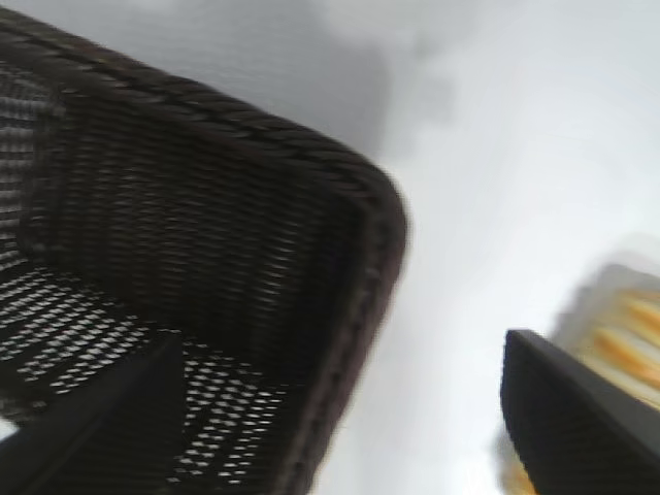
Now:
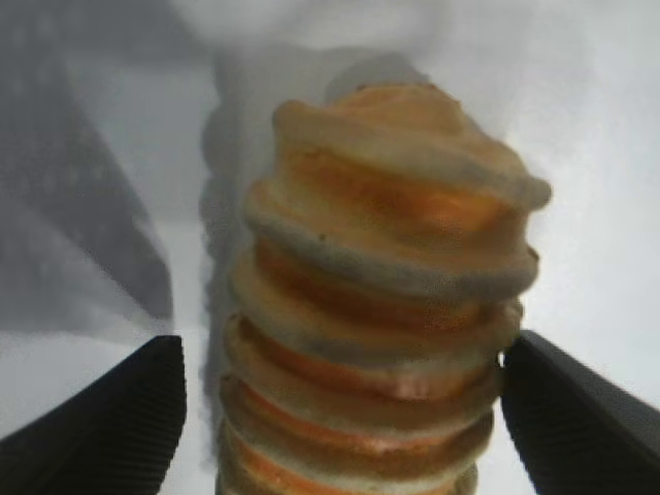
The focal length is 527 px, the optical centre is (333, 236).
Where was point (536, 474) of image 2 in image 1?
on the gripper
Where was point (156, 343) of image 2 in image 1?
on the gripper
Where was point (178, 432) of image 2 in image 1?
on the gripper
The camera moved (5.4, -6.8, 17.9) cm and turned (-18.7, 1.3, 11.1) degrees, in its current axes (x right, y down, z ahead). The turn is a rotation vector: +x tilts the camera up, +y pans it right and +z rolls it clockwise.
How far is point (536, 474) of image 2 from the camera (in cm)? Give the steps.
Match in image 1: it moves with the camera, so can't triangulate
Depth: about 10.6 cm
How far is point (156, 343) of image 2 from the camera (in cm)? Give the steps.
Match in image 1: it moves with the camera, so can't triangulate
Depth: about 11.1 cm
